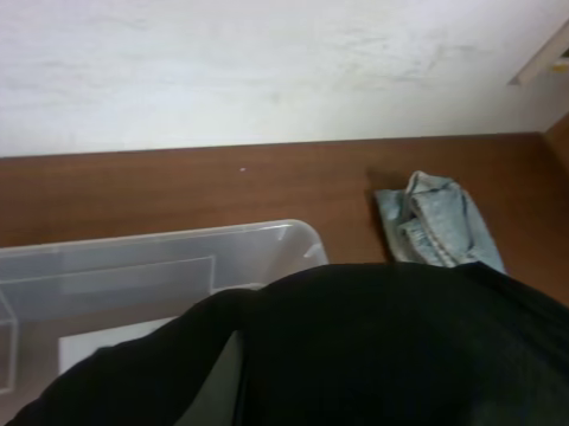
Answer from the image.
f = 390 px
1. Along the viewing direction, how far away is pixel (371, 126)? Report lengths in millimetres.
Approximately 650mm.
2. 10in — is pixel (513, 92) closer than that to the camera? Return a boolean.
False
